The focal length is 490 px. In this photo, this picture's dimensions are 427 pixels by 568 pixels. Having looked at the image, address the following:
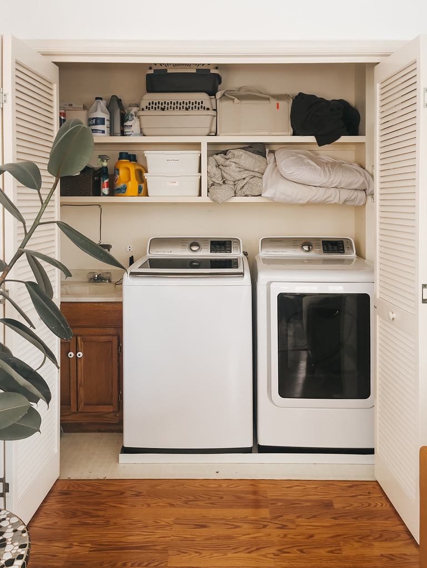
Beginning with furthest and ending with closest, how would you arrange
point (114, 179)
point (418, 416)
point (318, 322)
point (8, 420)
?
point (114, 179) → point (318, 322) → point (418, 416) → point (8, 420)

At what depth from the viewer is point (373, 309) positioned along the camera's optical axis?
254cm

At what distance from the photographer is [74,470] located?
249 centimetres

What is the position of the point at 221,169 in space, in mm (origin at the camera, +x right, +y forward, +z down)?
(48, 2922, -677)

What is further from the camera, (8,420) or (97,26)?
(97,26)

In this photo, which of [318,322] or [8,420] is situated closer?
[8,420]

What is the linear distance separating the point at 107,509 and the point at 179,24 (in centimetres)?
212

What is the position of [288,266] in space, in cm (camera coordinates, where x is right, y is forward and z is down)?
(41, 269, -10)

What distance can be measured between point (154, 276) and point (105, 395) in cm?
82

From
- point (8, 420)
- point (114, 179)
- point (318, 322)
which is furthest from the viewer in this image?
point (114, 179)

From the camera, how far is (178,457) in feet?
8.54

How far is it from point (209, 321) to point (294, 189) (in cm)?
93

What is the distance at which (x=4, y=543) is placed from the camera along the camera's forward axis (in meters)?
1.18

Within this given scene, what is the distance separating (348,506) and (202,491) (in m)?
0.66

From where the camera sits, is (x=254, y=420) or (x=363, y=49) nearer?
(x=363, y=49)

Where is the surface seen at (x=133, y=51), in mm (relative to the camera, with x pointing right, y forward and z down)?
(-344, 2129, -1003)

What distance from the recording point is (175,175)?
116 inches

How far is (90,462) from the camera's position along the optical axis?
2.57m

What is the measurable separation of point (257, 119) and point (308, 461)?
1.95 m

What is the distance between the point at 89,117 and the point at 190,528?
230 cm

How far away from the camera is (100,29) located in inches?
83.2

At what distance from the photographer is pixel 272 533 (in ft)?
6.55

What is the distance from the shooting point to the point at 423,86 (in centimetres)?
178
